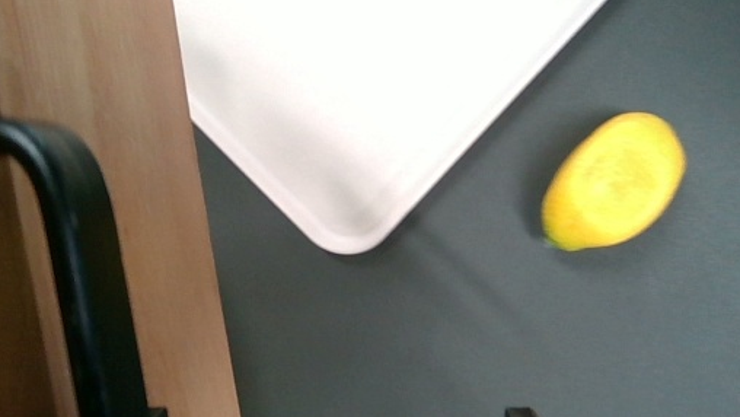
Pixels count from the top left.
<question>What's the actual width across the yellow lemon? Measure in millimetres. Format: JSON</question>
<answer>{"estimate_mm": 55}</answer>
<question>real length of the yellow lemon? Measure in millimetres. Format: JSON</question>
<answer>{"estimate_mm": 84}</answer>
